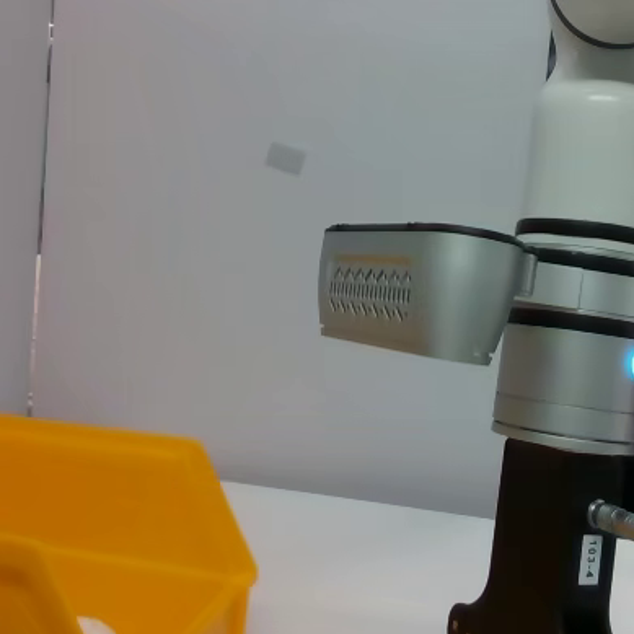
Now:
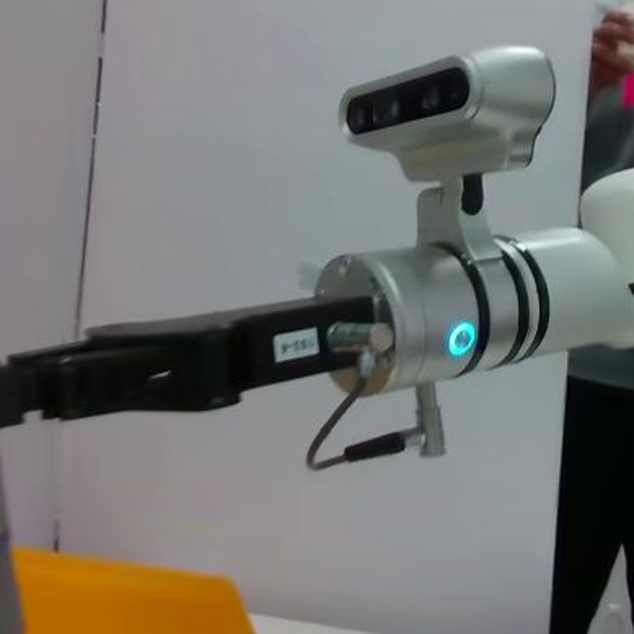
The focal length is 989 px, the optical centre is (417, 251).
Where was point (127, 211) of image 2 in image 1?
[89, 97]
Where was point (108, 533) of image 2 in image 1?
[85, 415]
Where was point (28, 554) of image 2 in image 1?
[3, 425]
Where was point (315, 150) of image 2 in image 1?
[277, 34]
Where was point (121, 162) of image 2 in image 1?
[80, 47]
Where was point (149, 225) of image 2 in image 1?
[111, 112]
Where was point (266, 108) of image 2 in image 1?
out of view
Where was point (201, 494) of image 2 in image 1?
[175, 376]
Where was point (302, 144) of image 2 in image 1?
[264, 27]
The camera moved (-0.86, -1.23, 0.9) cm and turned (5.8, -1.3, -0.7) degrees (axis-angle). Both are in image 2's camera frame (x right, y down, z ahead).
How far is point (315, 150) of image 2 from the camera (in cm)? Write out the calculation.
In image 1: (277, 34)
Lens distortion: small
Corrected for the turn = (277, 34) rotated by (-5.8, 1.3, 0.7) degrees = (304, 136)
Disparity in y = 136 − 150 = -14 px
Pixels from centre = 136 − 251 = -115 px
Depth = (focal length × move down − pixels from centre × move ahead) / disparity = (989 × (-1.23) − (-115) × 0.9) / (-14) = (-1216.47 − (-103.5)) / (-14) = -1112.97 / (-14) = 79.5 cm
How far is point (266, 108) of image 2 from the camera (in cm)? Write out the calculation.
In image 1: out of view, so can't triangulate
Estimated depth ≈ 80.3 cm
